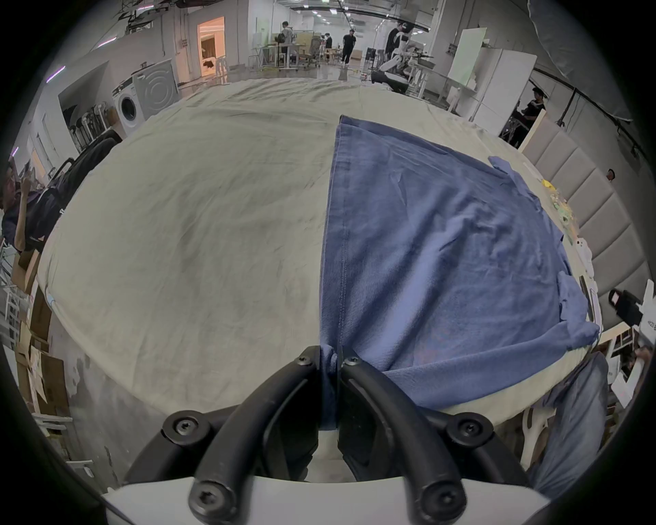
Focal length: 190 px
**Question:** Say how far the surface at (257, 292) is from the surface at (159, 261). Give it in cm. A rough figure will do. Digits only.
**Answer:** 12

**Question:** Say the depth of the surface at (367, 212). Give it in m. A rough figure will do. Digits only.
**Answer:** 0.21

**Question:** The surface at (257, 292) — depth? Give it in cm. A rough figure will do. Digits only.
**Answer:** 16

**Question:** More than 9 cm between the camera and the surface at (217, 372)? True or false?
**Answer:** true

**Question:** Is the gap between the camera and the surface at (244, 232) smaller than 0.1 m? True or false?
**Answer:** false

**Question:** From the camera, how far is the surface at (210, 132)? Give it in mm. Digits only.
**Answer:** 295

